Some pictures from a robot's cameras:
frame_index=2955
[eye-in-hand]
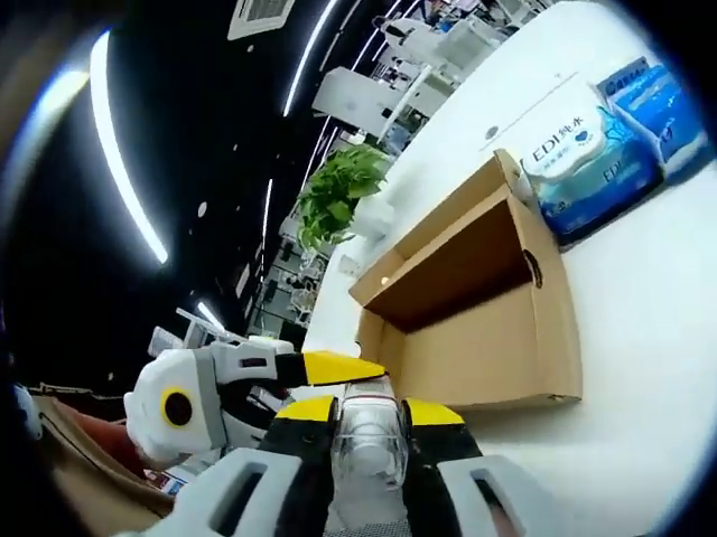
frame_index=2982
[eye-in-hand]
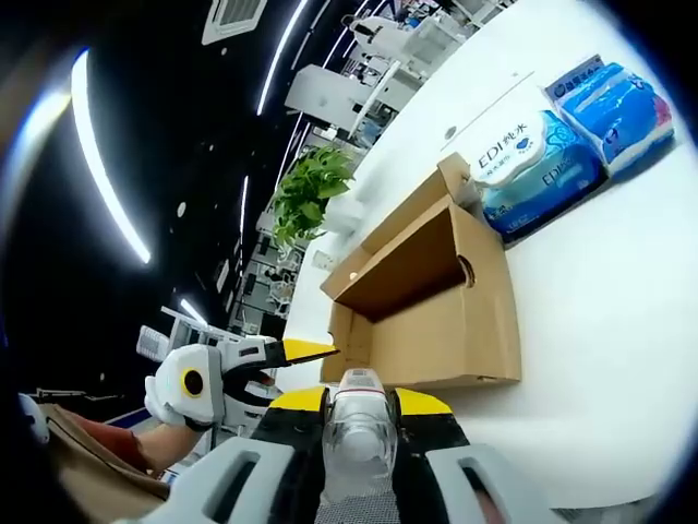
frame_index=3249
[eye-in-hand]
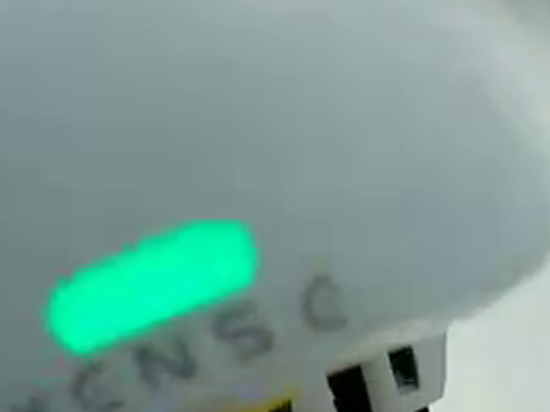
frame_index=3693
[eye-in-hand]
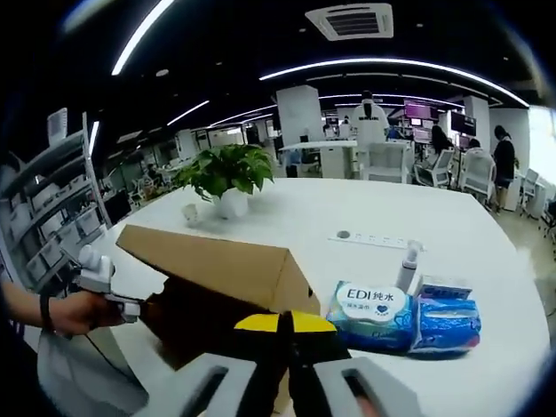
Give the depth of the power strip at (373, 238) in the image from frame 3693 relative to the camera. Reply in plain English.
Depth: 47.3 cm.

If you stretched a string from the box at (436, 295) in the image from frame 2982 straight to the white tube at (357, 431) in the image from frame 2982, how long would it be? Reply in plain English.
Around 25.7 cm.

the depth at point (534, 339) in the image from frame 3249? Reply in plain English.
Roughly 18.9 cm.

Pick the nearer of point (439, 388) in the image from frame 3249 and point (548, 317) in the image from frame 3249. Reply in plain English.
point (439, 388) in the image from frame 3249

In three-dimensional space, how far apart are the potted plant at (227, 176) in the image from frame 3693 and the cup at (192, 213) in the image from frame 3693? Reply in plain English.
It's about 25.1 cm.

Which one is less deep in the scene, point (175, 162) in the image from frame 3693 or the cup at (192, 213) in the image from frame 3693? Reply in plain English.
The cup at (192, 213) in the image from frame 3693 is closer to the camera.

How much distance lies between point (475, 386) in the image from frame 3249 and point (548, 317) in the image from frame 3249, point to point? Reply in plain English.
Around 6.2 cm.

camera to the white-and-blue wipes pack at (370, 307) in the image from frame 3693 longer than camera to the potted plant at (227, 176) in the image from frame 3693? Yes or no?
no

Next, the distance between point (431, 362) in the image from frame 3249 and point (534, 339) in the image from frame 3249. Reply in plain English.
Around 13.9 cm, point to point.

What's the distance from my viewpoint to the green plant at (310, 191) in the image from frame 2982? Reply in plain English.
66.8 cm, roughly.

